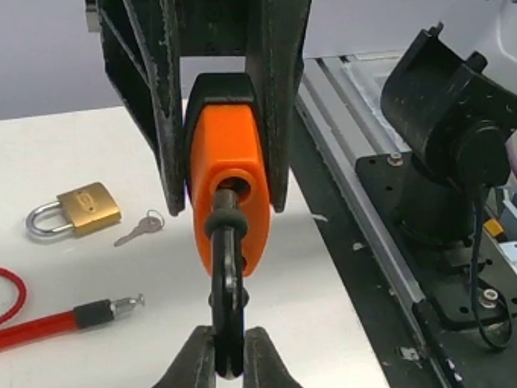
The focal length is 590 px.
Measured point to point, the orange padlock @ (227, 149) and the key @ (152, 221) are 0.348 metres apart.
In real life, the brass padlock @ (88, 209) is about 0.072 metres long.
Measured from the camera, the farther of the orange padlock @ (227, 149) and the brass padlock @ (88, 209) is the brass padlock.
